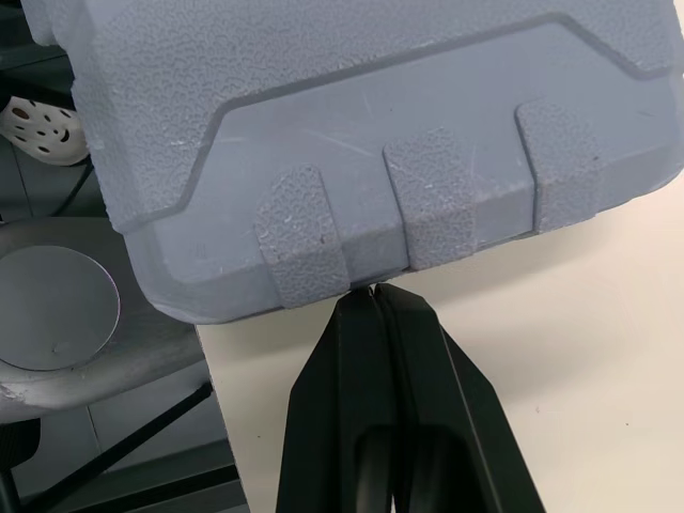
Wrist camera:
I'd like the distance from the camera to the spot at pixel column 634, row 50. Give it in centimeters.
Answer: about 7.6 centimeters
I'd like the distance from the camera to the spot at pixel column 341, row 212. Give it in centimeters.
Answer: about 7.2 centimeters
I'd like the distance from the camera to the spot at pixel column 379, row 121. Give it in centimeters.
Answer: about 7.3 centimeters
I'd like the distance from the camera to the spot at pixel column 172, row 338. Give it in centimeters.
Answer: about 21.6 centimeters
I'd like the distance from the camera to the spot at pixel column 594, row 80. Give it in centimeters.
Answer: about 7.5 centimeters
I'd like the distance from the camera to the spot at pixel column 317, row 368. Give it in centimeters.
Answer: about 6.9 centimeters
